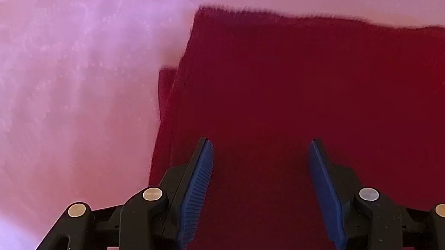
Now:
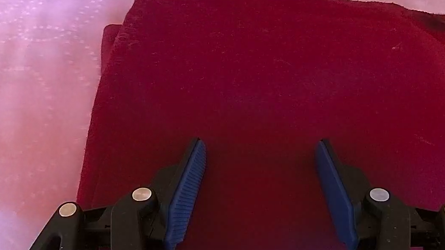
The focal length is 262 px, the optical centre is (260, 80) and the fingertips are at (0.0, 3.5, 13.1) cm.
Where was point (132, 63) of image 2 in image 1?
[183, 101]
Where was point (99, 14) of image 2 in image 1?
[151, 51]
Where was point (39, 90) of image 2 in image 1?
[96, 130]
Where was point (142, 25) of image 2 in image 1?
[194, 66]
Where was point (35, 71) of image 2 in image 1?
[91, 110]
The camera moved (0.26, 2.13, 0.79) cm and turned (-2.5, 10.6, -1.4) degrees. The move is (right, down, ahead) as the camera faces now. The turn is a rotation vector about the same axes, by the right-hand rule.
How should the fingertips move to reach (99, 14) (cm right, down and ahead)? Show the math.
Match in image 1: (151, 51)
Lens distortion: too large to triangulate
Depth ~ 20.2 cm
Right of the camera ~ -14.7 cm
Down from the camera ~ -6.1 cm
Offset = (right, down, depth) - fingertips = (-14.7, -6.1, 20.2) - (0.0, 3.5, 13.1) = (-14.7, -9.6, 7.1) cm
Between the fingers? no
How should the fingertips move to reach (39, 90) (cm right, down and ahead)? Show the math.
Match in image 1: (96, 130)
Lens distortion: too large to triangulate
Depth ~ 14.2 cm
Right of the camera ~ -16.2 cm
Down from the camera ~ 0.7 cm
Offset = (right, down, depth) - fingertips = (-16.2, 0.7, 14.2) - (0.0, 3.5, 13.1) = (-16.2, -2.8, 1.1) cm
Between the fingers? no
